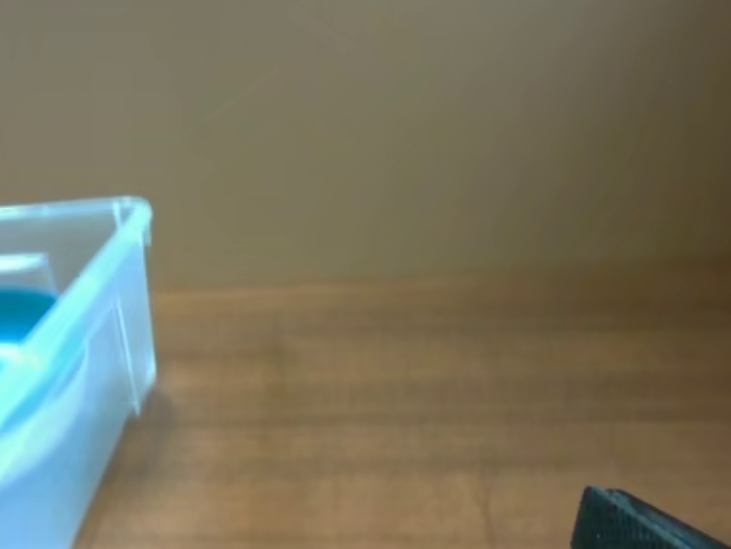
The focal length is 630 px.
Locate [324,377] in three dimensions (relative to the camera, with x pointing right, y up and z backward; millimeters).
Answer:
(-32, -78, -476)

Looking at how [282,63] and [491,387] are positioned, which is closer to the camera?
[491,387]

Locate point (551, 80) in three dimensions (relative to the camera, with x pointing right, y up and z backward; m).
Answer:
(0.160, 0.169, -0.572)

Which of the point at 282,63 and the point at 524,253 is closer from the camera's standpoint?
the point at 282,63

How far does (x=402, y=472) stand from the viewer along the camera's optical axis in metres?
0.378

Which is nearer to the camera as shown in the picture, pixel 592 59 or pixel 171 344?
pixel 171 344

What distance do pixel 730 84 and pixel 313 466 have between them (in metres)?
0.490

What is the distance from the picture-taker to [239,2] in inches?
20.57

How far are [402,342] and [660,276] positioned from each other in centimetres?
26.5

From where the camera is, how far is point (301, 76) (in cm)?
55.3

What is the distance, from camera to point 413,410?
0.434 m

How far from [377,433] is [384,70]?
31.6 cm

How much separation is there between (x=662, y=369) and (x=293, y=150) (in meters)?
0.348

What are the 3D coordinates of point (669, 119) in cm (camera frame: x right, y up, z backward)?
(26.8, 13.8, -59.5)

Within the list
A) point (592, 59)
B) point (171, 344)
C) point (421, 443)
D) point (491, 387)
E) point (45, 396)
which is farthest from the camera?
point (592, 59)

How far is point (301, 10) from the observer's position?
0.529m

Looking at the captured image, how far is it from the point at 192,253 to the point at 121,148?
122 mm

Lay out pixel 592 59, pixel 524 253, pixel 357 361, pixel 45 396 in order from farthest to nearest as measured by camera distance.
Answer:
pixel 524 253 > pixel 592 59 > pixel 357 361 > pixel 45 396

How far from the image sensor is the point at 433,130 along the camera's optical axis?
583 mm

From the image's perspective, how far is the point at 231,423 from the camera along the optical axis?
425mm

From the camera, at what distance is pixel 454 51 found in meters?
0.554

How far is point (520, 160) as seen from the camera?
0.601 meters

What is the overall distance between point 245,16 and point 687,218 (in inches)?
17.79
